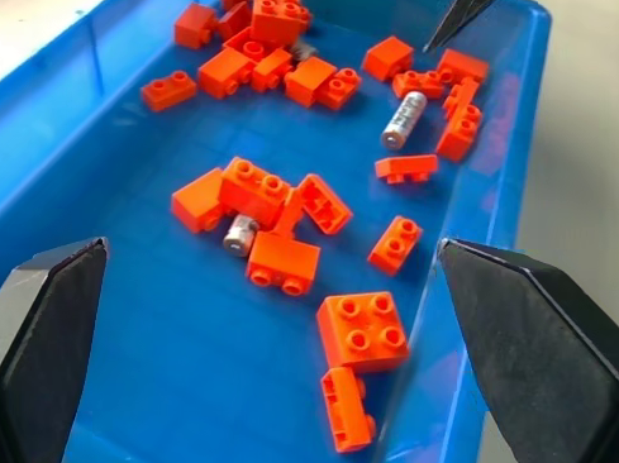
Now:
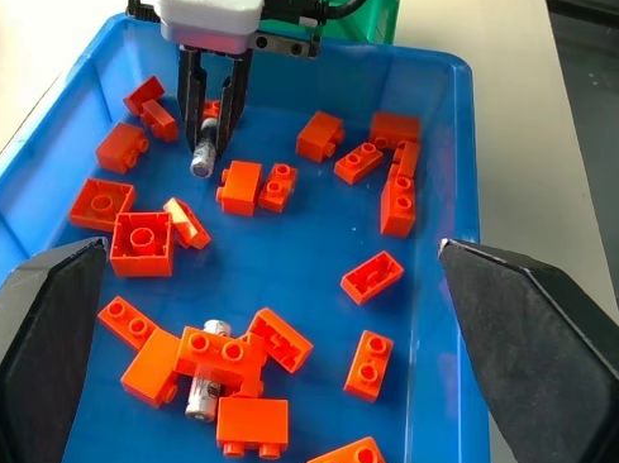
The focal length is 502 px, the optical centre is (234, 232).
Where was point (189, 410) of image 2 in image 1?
[227, 238]
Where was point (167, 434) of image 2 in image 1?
[202, 258]
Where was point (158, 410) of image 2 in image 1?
[199, 236]
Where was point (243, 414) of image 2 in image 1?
[277, 247]
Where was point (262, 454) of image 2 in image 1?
[287, 287]
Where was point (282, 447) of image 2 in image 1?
[306, 283]
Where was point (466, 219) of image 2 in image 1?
[519, 126]
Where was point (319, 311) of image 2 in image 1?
[359, 195]
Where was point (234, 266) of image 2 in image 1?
[288, 143]
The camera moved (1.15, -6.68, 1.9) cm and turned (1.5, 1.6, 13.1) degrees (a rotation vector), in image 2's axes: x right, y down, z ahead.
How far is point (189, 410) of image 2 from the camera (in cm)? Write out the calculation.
In image 1: (227, 238)
Lens distortion: small
Corrected for the turn = (227, 238) rotated by (-1.5, -1.6, -13.1) degrees = (216, 254)
Parallax in y = 254 - 410 = -156 px
Pixels from centre = 254 - 232 = 22 px
Depth = (focal length * move down - pixels from centre * move ahead) / parallax = (502 * (-6.68) - 22 * 1.9) / (-156) = (-3353.36 - 41.8) / (-156) = -3395.16 / (-156) = 21.8 cm
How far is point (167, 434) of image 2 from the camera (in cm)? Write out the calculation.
In image 1: (202, 258)
Lens distortion: small
Corrected for the turn = (202, 258) rotated by (-1.5, -1.6, -13.1) degrees = (196, 279)
Parallax in y = 279 - 434 = -155 px
Pixels from centre = 279 - 232 = 47 px
Depth = (focal length * move down - pixels from centre * move ahead) / parallax = (502 * (-6.68) - 47 * 1.9) / (-155) = (-3353.36 - 89.3) / (-155) = -3442.66 / (-155) = 22.2 cm
